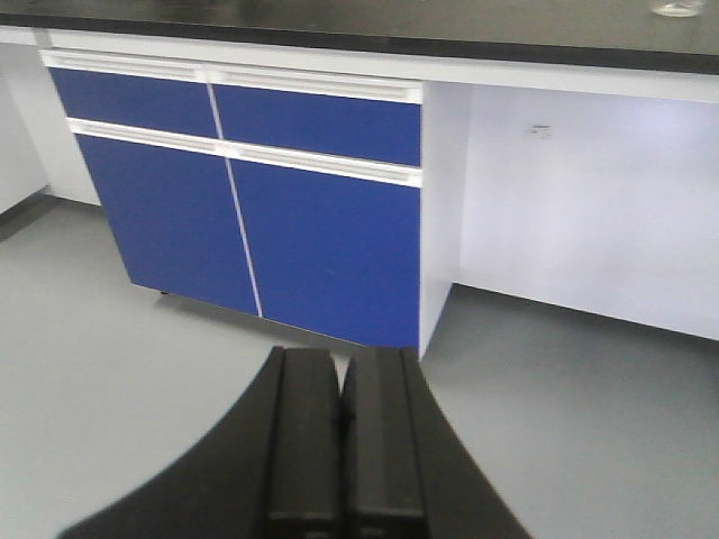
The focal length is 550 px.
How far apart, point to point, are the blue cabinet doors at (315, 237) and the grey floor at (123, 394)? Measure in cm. About 60.0 cm
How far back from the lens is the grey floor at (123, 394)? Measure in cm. About 125.6 cm
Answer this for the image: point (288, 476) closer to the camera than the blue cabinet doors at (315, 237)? Yes
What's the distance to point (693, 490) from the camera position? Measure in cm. About 99.6 cm
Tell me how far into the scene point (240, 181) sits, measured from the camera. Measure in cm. About 106.0 cm
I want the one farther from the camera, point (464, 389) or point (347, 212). Point (464, 389)
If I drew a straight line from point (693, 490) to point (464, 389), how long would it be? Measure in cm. About 44.3 cm
